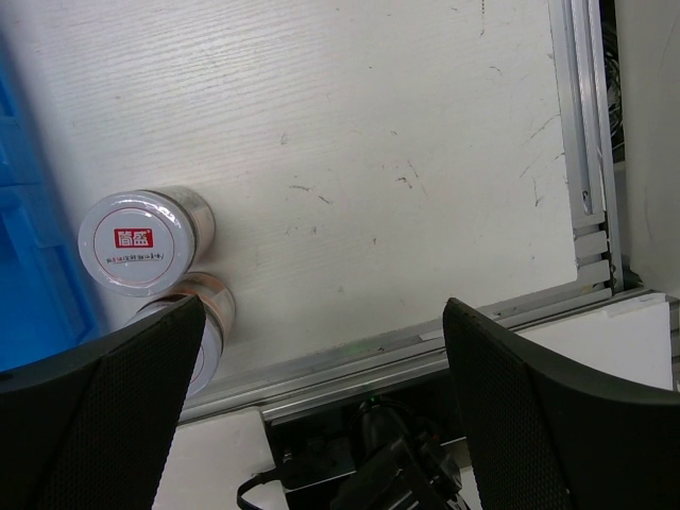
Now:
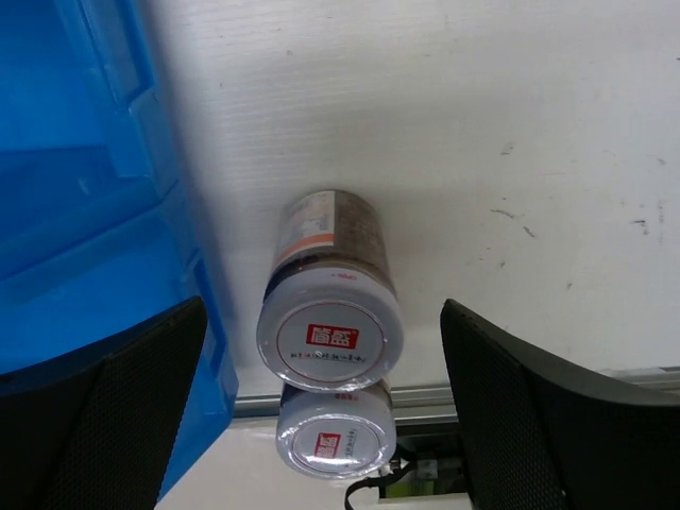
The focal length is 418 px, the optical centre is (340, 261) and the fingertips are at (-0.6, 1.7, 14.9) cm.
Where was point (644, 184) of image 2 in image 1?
[390, 150]
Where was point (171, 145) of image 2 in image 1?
[32, 158]
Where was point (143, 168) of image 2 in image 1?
[2, 159]
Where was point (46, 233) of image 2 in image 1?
out of view
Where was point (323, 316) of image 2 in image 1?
[123, 221]
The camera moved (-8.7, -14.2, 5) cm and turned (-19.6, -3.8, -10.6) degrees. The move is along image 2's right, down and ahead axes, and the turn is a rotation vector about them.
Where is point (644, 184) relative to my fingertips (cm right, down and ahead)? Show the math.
Match in image 1: (390, 150)
Lens distortion: small
With the camera's turn undone = (390, 150) rotated by (19.6, 3.8, 10.6) degrees = (468, -11)
Parallax in y = -11 - 184 = -195 px
Pixels from centre = -11 - 261 = -272 px
Depth = (focal length * move down - pixels from centre * move ahead) / parallax = (418 * (-14.2) - (-272) * 5) / (-195) = (-5935.6 - (-1360)) / (-195) = -4575.6 / (-195) = 23.5 cm
Right of the camera ≈ 17.4 cm
Down from the camera ≈ -4.4 cm
Offset = (right, down, depth) - fingertips = (17.4, -4.4, 23.5) - (-0.6, 1.7, 14.9) = (18.0, -6.1, 8.6) cm
Between the fingers? no
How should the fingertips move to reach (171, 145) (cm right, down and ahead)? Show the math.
Match in image 1: (32, 158)
Lens distortion: small
With the camera's turn undone = (32, 158) rotated by (19.6, 3.8, 10.6) degrees = (62, -69)
Parallax in y = -69 - 145 = -214 px
Pixels from centre = -69 - 261 = -330 px
Depth = (focal length * move down - pixels from centre * move ahead) / parallax = (418 * (-14.2) - (-330) * 5) / (-214) = (-5935.6 - (-1650)) / (-214) = -4285.6 / (-214) = 20.0 cm
Right of the camera = (x - centre x) * depth / focal length = (171 - 340) * 20.0 / 418 = -8.1 cm
Down from the camera = (y - centre y) * depth / focal length = (145 - 261) * 20.0 / 418 = -5.6 cm
Offset = (right, down, depth) - fingertips = (-8.1, -5.6, 20.0) - (-0.6, 1.7, 14.9) = (-7.5, -7.3, 5.1) cm
Between the fingers? no
